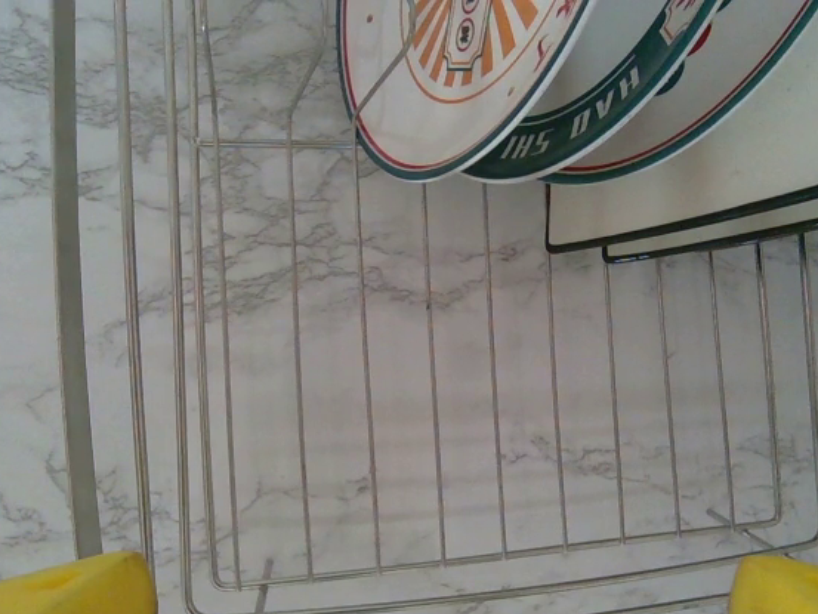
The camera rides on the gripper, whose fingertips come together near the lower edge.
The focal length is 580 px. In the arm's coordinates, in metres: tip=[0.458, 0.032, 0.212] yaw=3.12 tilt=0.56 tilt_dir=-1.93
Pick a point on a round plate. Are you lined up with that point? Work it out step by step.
Round plate: at (484, 58)
Spot straight below the gripper: (363, 470)
Offset right in the picture ≈ 0.035 m
Offset up in the picture ≈ 0.154 m
Picture right, in the arm's axes = (cos(yaw), sin(yaw)) = (cos(3.12), sin(3.12)) = (-1.000, 0.022)
Picture up, in the arm's axes = (-sin(yaw), cos(yaw)) = (-0.022, -1.000)
Move = offset right * picture right + offset up * picture up = 0.035 * (-1.000, 0.022) + 0.154 * (-0.022, -1.000) = (-0.038, -0.153) m
New position = tip + move = (0.458, 0.032) + (-0.038, -0.153) = (0.420, -0.121) m
Length of the move = sqrt((-0.038)^2 + (-0.153)^2) = 0.158 m
Lined up (within 0.02 m)? 0.158 >= 0.02, so no
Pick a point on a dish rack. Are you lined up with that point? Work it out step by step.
Dish rack: at (703, 531)
Spot straight below the gripper: (363, 470)
Offset right in the picture ≈ 0.184 m
Offset up in the picture ≈ -0.037 m
Picture right, in the arm's axes = (cos(yaw), sin(yaw)) = (cos(3.12), sin(3.12)) = (-1.000, 0.022)
Picture up, in the arm's axes = (-sin(yaw), cos(yaw)) = (-0.022, -1.000)
Move = offset right * picture right + offset up * picture up = 0.184 * (-1.000, 0.022) + (-0.037) * (-0.022, -1.000) = (-0.183, 0.041) m
New position = tip + move = (0.458, 0.032) + (-0.183, 0.041) = (0.275, 0.073) m
Length of the move = sqrt((-0.183)^2 + 0.041^2) = 0.188 m
Lined up (within 0.02 m)? 0.188 >= 0.02, so no
